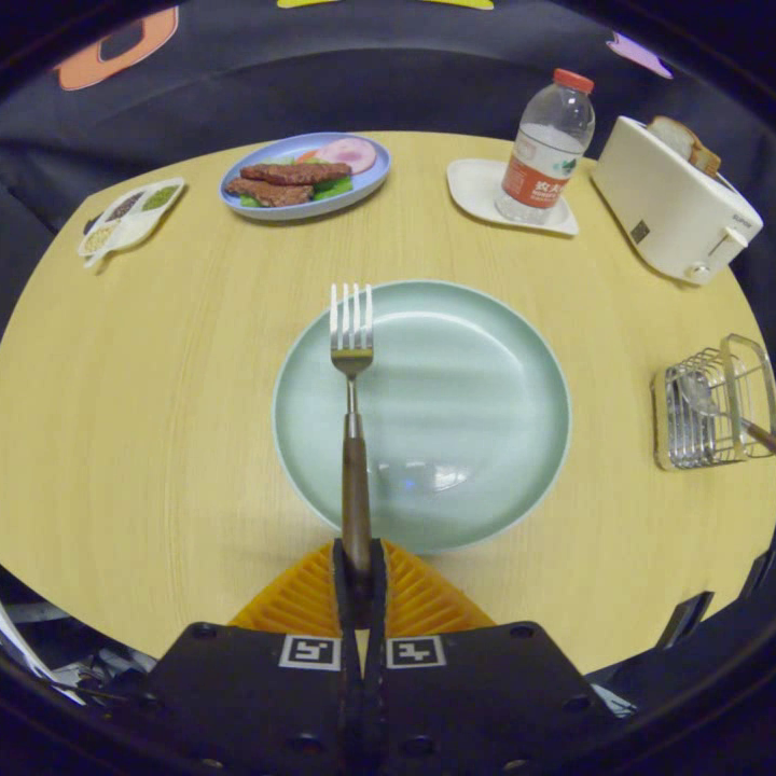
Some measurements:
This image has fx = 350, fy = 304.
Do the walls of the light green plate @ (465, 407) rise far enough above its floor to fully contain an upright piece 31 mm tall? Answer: no
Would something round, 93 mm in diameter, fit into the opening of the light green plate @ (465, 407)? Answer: yes
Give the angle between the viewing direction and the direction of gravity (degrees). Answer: about 18 degrees
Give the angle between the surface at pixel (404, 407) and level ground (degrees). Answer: about 0 degrees
